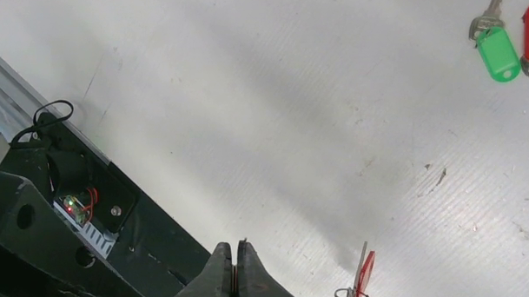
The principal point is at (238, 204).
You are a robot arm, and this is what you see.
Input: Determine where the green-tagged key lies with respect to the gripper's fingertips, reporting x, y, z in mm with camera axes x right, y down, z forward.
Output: (222, -148, 167)
